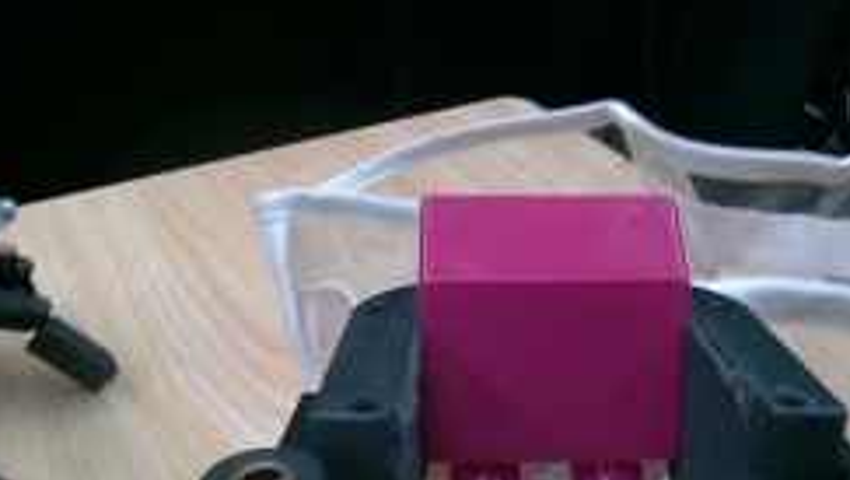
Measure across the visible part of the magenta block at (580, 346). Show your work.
Actual size ≈ 2.8 cm
Edge pixels: (425, 346), (683, 346)
Apparent size = 683 - 425 = 258 px
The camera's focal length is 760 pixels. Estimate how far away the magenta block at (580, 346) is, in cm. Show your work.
Distance from the camera = focal length · actual size / apparent size = 760 · 2.8 / 258 = 8.2 cm
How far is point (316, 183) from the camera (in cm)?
56.5
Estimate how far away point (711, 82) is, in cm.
166.9
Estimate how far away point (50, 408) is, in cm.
37.0
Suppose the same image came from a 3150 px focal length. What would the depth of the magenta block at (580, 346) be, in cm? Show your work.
Distance from the camera = focal length · actual size / apparent size = 3150 · 2.8 / 258 = 34.2 cm
